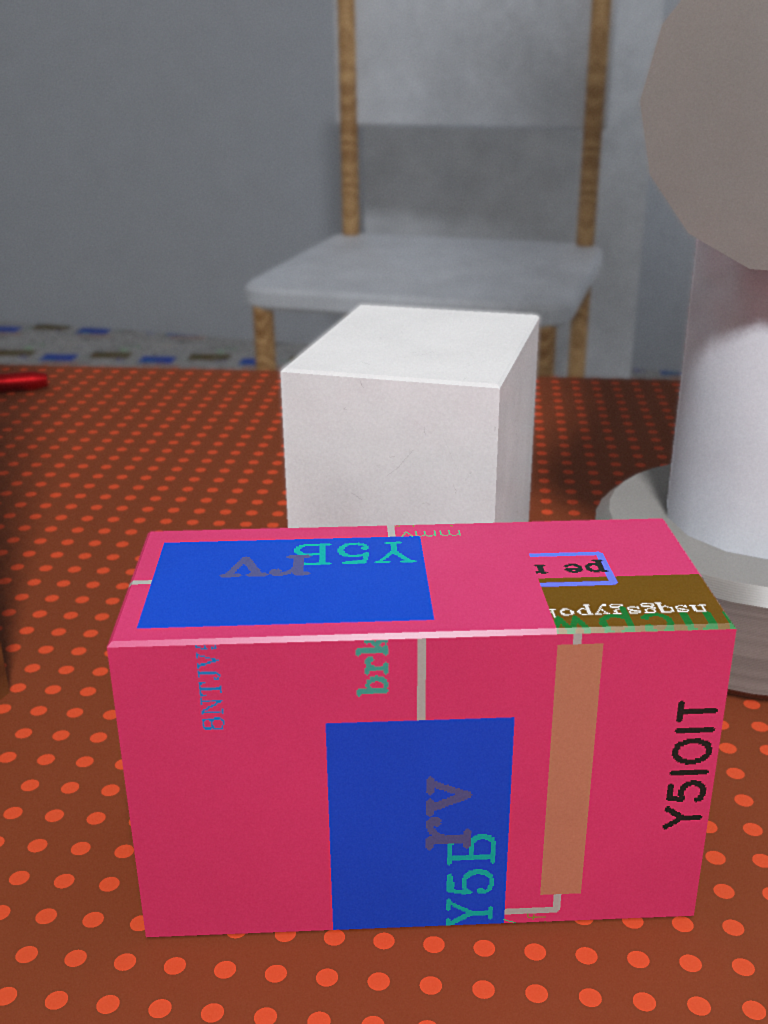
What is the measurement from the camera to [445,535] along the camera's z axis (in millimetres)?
231

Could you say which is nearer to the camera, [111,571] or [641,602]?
[641,602]

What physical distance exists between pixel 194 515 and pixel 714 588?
0.672 feet

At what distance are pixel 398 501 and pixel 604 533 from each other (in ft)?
0.214

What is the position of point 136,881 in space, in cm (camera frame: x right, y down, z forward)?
(-5.5, 8.2, 23.7)

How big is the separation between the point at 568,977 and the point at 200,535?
0.118 meters

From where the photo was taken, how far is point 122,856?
24.4cm

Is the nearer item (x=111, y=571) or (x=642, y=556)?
(x=642, y=556)

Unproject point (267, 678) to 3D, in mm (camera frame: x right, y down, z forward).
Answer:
(-21, 31, 197)

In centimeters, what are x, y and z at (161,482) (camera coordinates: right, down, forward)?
(-9.2, -1.2, 44.3)

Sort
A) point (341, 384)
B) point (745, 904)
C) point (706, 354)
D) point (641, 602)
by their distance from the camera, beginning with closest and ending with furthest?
1. point (641, 602)
2. point (745, 904)
3. point (341, 384)
4. point (706, 354)

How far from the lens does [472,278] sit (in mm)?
1450

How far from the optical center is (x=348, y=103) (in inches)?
65.35

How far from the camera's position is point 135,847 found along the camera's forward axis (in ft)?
0.695

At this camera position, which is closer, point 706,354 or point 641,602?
point 641,602

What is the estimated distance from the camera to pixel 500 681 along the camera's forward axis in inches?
7.84

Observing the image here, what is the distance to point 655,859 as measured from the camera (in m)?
0.219

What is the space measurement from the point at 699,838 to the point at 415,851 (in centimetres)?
5.8

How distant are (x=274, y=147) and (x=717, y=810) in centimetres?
261.2

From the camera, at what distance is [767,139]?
248 millimetres

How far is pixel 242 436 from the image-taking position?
0.491 meters

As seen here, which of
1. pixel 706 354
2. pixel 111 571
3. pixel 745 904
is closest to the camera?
pixel 745 904

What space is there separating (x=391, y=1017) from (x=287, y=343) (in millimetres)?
2713
